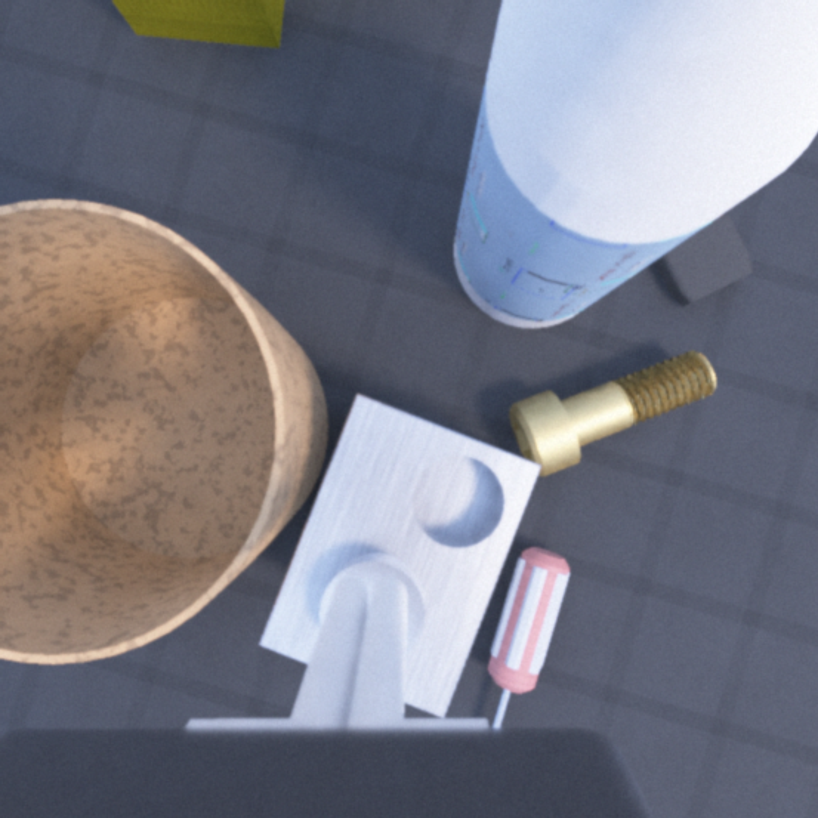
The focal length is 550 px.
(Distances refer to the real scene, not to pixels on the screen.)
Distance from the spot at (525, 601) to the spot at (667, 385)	10.0 cm
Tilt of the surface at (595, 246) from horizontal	90 degrees
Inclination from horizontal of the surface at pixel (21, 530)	87 degrees
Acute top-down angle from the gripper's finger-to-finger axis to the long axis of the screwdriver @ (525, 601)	73 degrees
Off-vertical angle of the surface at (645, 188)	29 degrees
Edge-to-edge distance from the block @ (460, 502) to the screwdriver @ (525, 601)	1.9 cm
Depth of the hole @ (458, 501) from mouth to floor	1.3 cm
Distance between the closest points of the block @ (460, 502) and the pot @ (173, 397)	0.8 cm
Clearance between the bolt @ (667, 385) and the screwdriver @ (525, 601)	3.0 cm
